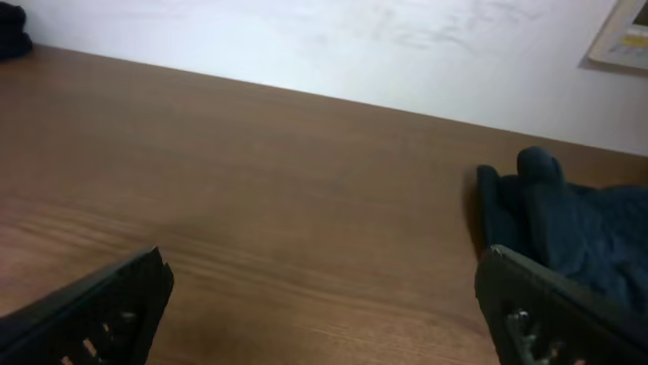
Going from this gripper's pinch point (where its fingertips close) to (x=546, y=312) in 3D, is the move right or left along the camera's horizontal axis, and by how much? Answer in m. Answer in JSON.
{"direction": "right", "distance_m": 0.048}

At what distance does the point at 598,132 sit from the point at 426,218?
1.469ft

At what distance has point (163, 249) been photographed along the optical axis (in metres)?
0.298

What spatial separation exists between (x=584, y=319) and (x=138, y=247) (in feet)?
1.053

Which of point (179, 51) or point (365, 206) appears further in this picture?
point (179, 51)

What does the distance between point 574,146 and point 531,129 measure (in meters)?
0.082

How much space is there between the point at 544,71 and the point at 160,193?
603mm

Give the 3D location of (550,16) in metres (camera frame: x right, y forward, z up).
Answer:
(0.345, 0.490, 0.248)

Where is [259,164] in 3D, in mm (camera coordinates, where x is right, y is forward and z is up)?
(-78, 421, 21)

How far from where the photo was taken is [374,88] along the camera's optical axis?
594 millimetres

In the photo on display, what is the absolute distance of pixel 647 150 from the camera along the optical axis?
59.3cm

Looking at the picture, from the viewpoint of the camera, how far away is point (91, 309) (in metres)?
0.066

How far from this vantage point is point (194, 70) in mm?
622

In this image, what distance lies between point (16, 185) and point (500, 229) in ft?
1.655

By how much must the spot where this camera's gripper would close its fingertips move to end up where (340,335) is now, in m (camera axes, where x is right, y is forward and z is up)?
(0.016, 0.161, -0.085)

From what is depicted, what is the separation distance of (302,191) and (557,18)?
46.8 cm

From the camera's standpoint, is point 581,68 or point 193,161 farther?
point 581,68

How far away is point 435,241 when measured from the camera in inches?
13.83

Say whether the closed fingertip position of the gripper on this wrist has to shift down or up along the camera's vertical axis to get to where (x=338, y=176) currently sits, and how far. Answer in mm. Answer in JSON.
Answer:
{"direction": "up", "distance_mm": 41}

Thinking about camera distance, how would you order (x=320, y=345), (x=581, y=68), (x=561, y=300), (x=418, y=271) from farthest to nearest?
(x=581, y=68) → (x=418, y=271) → (x=320, y=345) → (x=561, y=300)

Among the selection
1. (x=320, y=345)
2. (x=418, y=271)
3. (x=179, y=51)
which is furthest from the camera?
(x=179, y=51)

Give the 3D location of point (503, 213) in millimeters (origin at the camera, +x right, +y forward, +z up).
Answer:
(198, 355, -35)

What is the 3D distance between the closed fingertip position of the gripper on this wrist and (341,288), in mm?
205

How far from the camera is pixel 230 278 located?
28.4 cm

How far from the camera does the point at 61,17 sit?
1.964 feet

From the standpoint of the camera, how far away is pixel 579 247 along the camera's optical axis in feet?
0.908
